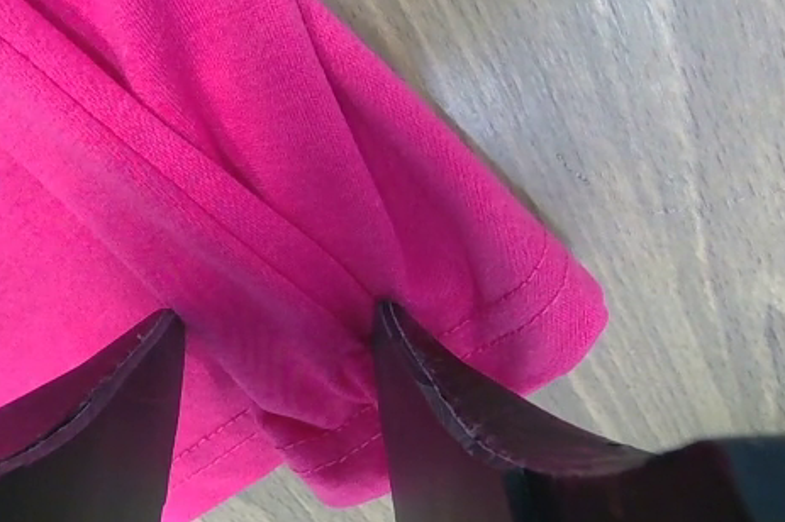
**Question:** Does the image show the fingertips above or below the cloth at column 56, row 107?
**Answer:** below

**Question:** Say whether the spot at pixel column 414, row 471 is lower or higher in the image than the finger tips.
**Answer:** lower

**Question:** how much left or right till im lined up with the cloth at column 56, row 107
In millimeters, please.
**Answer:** left: 41 mm

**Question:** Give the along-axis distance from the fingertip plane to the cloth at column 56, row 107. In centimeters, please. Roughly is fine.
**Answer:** approximately 2 cm

